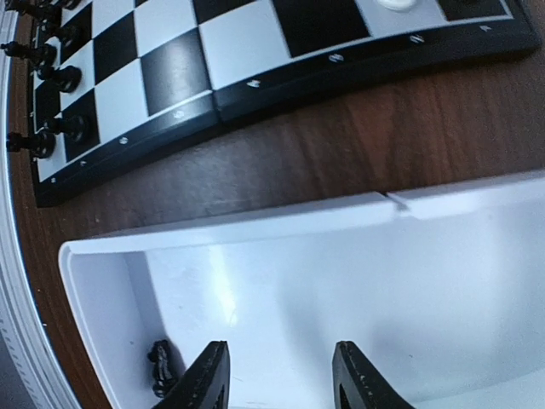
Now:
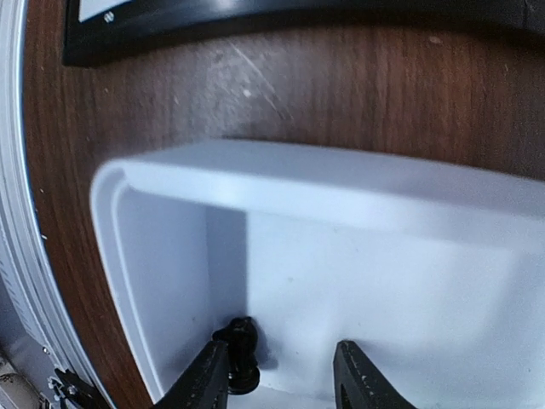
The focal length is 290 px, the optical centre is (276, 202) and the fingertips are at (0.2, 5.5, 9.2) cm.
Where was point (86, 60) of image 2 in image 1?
[48, 203]
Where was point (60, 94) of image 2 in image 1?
[40, 223]
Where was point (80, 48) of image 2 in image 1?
[43, 198]
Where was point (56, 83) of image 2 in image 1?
[36, 217]
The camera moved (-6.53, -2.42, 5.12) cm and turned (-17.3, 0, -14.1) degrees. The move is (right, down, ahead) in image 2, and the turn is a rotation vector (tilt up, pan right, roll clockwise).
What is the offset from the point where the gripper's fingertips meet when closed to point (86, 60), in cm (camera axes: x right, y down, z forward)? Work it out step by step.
In image 1: (48, 203)
Lens distortion: too large to triangulate
Depth by eye ≈ 7.8 cm
Right of the camera ≈ -6.7 cm
Down from the camera ≈ -5.0 cm
Offset = (right, down, depth) - fingertips = (-6.7, -5.0, 7.8) - (0.2, 5.5, 9.2) = (-6.9, -10.5, -1.4) cm
Would closing now pinch that exact spot? no
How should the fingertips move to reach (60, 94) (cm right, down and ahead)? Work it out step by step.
In image 1: (40, 223)
Lens distortion: too large to triangulate
Depth by eye ≈ 10.1 cm
Right of the camera ≈ -9.9 cm
Down from the camera ≈ -5.0 cm
Offset = (right, down, depth) - fingertips = (-9.9, -5.0, 10.1) - (0.2, 5.5, 9.2) = (-10.1, -10.5, 0.9) cm
Would closing now pinch that exact spot? no
